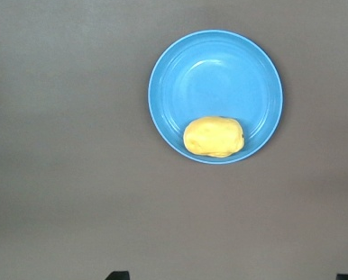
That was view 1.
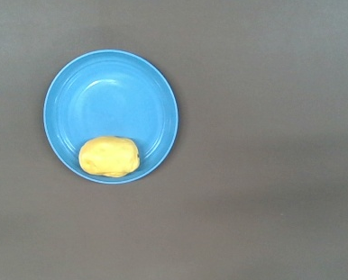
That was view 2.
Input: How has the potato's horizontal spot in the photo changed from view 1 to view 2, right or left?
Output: Left
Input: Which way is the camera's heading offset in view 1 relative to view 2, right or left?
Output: Left
